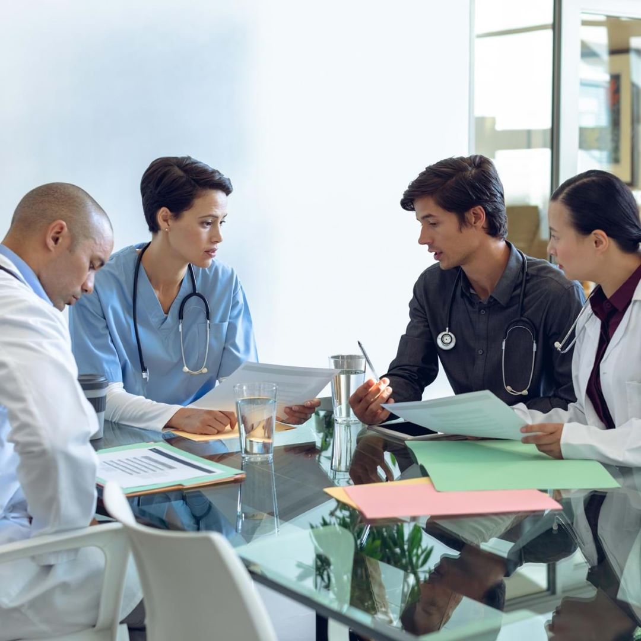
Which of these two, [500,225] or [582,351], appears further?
[500,225]

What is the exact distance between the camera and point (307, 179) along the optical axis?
346 centimetres

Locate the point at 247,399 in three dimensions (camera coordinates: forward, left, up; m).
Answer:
(1.53, 0.14, -0.15)

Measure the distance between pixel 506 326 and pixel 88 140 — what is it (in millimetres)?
1657

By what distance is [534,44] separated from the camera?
410 centimetres

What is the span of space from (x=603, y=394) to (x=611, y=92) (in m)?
3.14

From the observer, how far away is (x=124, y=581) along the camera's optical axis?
1.25 metres

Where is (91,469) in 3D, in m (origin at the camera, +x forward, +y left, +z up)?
(1.20, 0.34, -0.22)

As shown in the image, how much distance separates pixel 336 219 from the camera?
3570 mm

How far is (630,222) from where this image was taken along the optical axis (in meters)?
1.77

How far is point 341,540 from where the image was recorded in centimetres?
112

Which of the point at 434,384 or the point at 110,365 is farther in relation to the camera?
the point at 434,384

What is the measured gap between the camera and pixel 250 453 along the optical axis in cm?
155

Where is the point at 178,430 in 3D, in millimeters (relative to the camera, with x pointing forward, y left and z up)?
(1793, 310, -241)

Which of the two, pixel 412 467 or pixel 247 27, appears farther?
pixel 247 27

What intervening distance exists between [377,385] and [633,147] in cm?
335

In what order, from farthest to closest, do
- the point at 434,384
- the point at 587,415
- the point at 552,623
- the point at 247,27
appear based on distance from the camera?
the point at 434,384 > the point at 247,27 > the point at 587,415 > the point at 552,623

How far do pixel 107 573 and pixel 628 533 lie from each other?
0.76 meters

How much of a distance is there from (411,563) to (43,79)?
7.66ft

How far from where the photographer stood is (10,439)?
46.0 inches

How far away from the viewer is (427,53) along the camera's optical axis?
376 cm

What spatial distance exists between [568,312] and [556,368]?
15cm

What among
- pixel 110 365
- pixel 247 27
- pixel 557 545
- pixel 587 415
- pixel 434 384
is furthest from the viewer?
pixel 434 384
